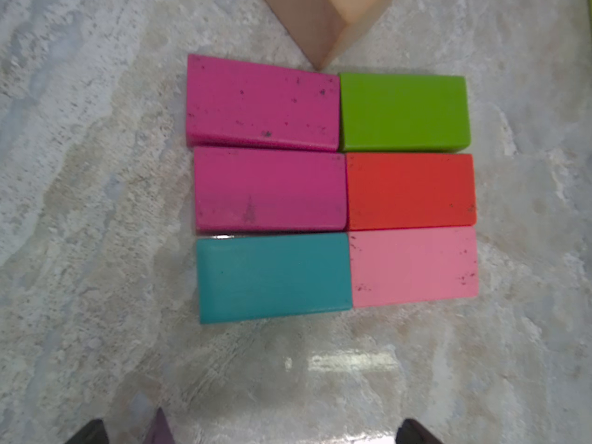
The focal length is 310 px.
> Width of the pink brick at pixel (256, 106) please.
3.0 centimeters.
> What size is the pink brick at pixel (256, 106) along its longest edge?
6.0 centimeters.
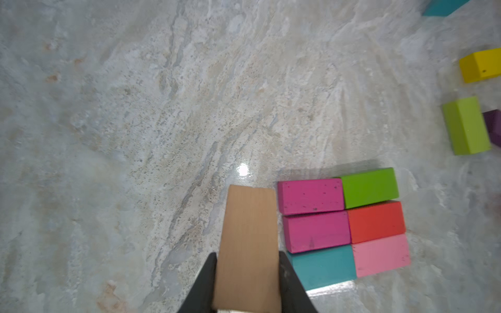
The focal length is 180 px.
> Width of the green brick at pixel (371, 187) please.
3.0 centimeters.
